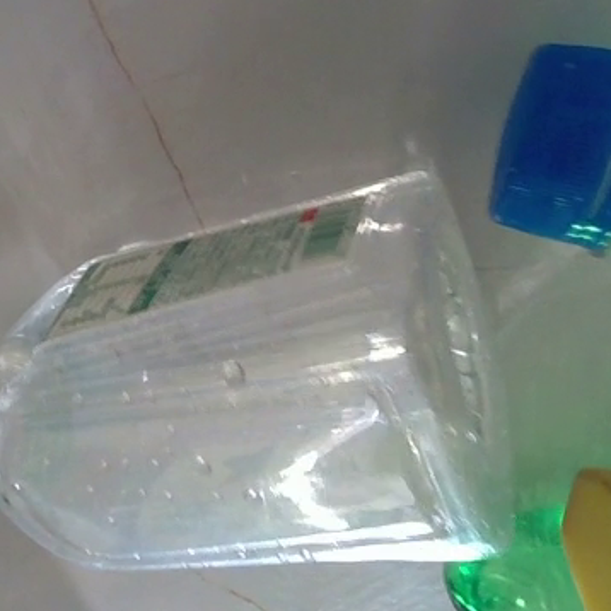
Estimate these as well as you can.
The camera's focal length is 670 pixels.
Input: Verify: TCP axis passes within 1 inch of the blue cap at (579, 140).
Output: nope
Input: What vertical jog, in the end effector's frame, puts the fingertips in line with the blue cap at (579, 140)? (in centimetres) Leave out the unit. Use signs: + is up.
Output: 4.5
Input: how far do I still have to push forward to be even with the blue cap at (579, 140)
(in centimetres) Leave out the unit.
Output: 2.4
